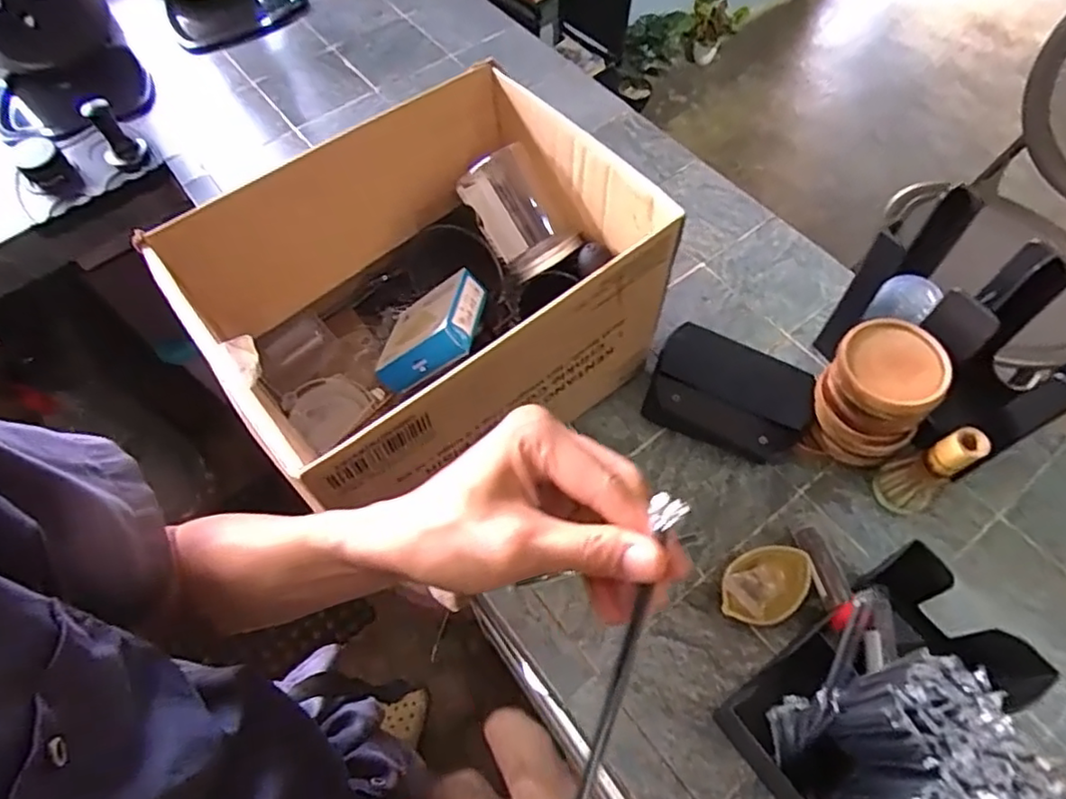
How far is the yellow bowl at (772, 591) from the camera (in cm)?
63.3
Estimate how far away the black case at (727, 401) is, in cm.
73.5
